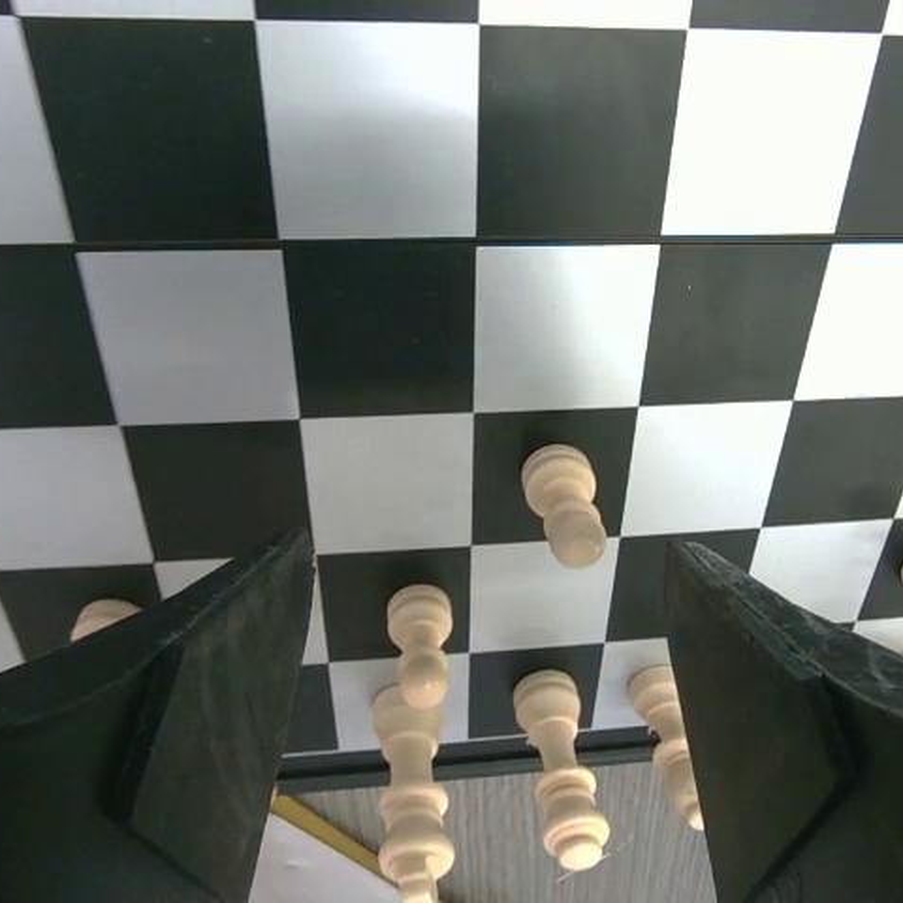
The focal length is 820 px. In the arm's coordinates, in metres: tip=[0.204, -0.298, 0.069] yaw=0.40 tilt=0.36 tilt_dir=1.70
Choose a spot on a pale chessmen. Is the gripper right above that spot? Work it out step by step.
Pale chessmen: at (555, 471)
Spot straight below the gripper: (468, 463)
Error right in the image ≈ 0.019 m
Error up in the image ≈ 0.001 m
Image right, in the arm's axes = (cos(yaw), sin(yaw)) = (cos(0.40), sin(0.40)) = (0.921, 0.389)
Image up, in the arm's axes = (-sin(yaw), cos(yaw)) = (-0.389, 0.921)
Move = error right × image right + error up × image up = 0.019 × (0.921, 0.389) + 0.001 × (-0.389, 0.921) = (0.017, 0.008) m
New position = tip + move = (0.204, -0.298) + (0.017, 0.008) = (0.221, -0.290) m
Length of the move = √(0.017² + 0.008²) = 0.019 m
Lined up (within 0.02 m)? 0.019 < 0.02, so yes
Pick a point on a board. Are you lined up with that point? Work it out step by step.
Board: at (185, 273)
Spot straight below the gripper: (468, 463)
Error right in the image ≈ -0.051 m
Error up in the image ≈ 0.044 m
Image right, in the arm's axes = (cos(yaw), sin(yaw)) = (cos(0.40), sin(0.40)) = (0.921, 0.389)
Image up, in the arm's axes = (-sin(yaw), cos(yaw)) = (-0.389, 0.921)
Move = error right × image right + error up × image up = -0.051 × (0.921, 0.389) + 0.044 × (-0.389, 0.921) = (-0.064, 0.021) m
New position = tip + move = (0.204, -0.298) + (-0.064, 0.021) = (0.140, -0.277) m
Length of the move = √((-0.064)² + 0.021²) = 0.067 m
Lined up (within 0.02 m)? 0.067 ≥ 0.02, so no
